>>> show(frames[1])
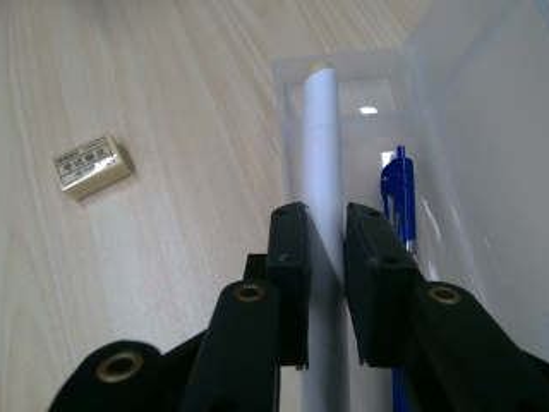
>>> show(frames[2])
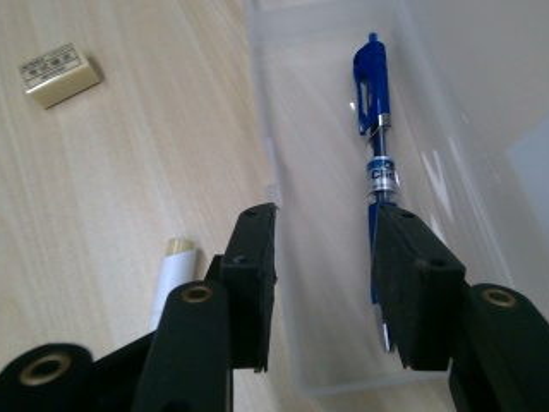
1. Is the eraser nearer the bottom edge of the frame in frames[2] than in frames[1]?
No.
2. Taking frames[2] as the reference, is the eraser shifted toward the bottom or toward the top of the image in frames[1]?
Toward the bottom.
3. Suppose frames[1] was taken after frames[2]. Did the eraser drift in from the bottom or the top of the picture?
The top.
